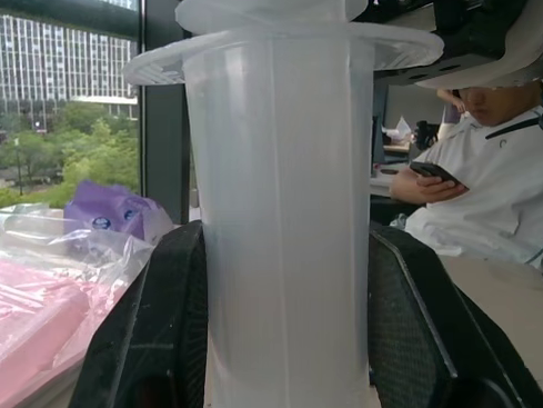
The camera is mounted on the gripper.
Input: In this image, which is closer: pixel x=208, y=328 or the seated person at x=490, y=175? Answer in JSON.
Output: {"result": "pixel x=208, y=328"}
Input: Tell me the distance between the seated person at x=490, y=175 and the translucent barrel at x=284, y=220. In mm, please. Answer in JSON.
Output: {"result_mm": 1010}
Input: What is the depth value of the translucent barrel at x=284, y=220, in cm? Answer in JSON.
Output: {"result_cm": 8.0}
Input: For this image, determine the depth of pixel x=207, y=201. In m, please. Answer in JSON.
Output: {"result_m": 0.087}
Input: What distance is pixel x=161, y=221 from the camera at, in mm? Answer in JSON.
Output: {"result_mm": 479}
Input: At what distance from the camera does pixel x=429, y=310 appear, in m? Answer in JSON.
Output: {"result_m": 0.065}
